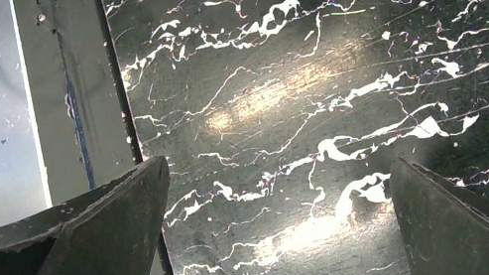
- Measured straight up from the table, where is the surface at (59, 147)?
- It's 0.0 inches up.
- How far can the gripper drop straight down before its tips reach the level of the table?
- The tips are 6.6 inches up.
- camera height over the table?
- It's 12.1 inches up.
